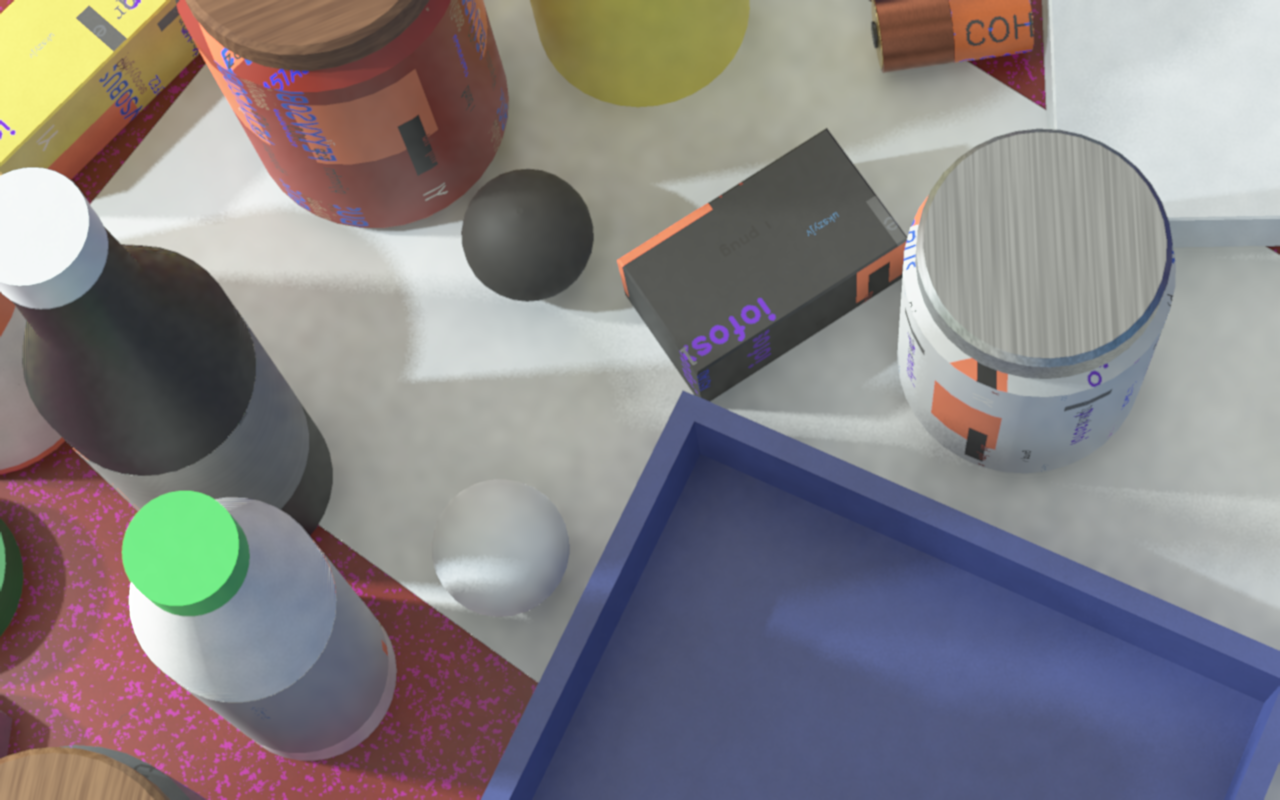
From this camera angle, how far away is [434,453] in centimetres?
82.8

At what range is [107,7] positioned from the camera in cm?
83.7

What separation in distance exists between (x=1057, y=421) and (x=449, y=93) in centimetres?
20.9

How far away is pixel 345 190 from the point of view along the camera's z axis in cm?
81.5

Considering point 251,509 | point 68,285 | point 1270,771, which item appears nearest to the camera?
point 68,285

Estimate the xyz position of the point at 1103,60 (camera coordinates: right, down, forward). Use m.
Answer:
(0.149, -0.109, 0.823)

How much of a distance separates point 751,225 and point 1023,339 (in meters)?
0.124

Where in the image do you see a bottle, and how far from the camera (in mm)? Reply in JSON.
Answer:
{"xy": [257, 623], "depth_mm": 674}

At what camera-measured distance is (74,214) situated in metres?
0.610

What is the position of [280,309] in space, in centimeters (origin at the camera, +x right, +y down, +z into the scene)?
(-11.9, -3.0, 84.7)

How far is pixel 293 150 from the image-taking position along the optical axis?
79.0cm

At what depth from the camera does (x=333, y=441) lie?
0.832 meters

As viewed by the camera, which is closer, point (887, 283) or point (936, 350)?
point (936, 350)

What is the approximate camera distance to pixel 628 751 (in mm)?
792

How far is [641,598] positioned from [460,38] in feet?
0.603

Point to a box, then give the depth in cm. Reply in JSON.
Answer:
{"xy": [764, 266], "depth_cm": 80.2}

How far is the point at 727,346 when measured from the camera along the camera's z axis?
795 millimetres

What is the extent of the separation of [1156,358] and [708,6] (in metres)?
0.182

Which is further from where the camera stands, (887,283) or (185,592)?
(887,283)
